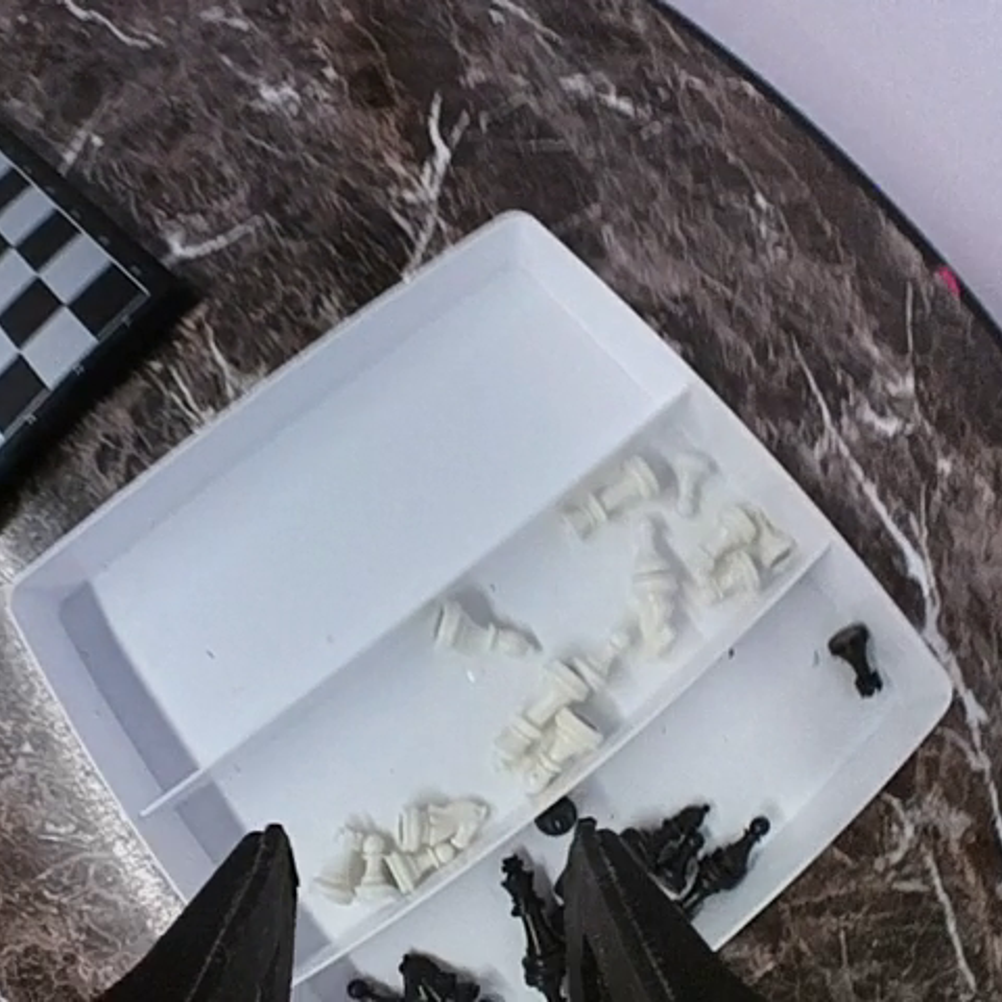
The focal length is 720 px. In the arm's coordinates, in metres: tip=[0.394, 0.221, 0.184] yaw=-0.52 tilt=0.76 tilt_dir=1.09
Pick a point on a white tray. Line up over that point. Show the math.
White tray: at (226, 631)
Where the gripper would land: (447, 782)
Offset right in the picture ≈ -0.087 m
Offset up in the picture ≈ 0.056 m
Picture right, in the arm's axes = (cos(yaw), sin(yaw)) = (cos(-0.52), sin(-0.52)) = (0.868, -0.497)
Picture up, in the arm's axes = (-sin(yaw), cos(yaw)) = (0.497, 0.868)
Move = offset right · picture right + offset up · picture up = -0.087 · (0.868, -0.497) + 0.056 · (0.497, 0.868) = (-0.048, 0.092) m
Goal = tip + move = (0.394, 0.221) + (-0.048, 0.092) = (0.346, 0.313) m
Length of the move = √((-0.048)² + 0.092²) = 0.104 m
Already lined up (within 0.02 m)? 0.104 ≥ 0.02, so no
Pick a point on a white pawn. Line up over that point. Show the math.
White pawn: at (374, 888)
Where the gripper would land: (447, 782)
Offset right in the picture ≈ -0.026 m
Offset up in the picture ≈ -0.040 m
Picture right, in the arm's axes = (cos(yaw), sin(yaw)) = (cos(-0.52), sin(-0.52)) = (0.868, -0.497)
Picture up, in the arm's axes = (-sin(yaw), cos(yaw)) = (0.497, 0.868)
Move = offset right · picture right + offset up · picture up = -0.026 · (0.868, -0.497) + (-0.040) · (0.497, 0.868) = (-0.042, -0.022) m
Goal = tip + move = (0.394, 0.221) + (-0.042, -0.022) = (0.352, 0.199) m
Length of the move = √((-0.042)² + (-0.022)²) = 0.047 m
Already lined up (within 0.02 m)? 0.047 ≥ 0.02, so no
